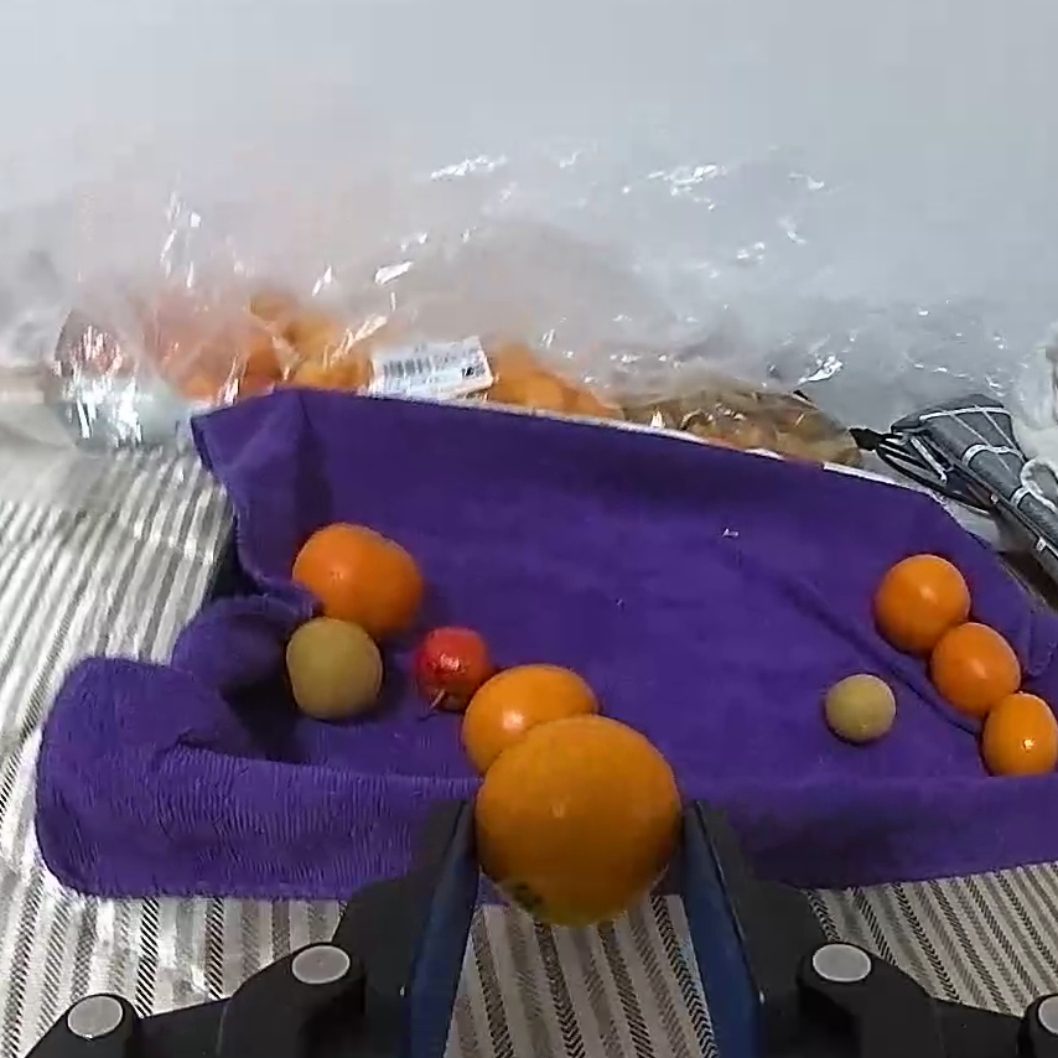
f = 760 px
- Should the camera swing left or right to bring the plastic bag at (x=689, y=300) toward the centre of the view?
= right
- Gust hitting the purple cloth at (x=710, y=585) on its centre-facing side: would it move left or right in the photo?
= right
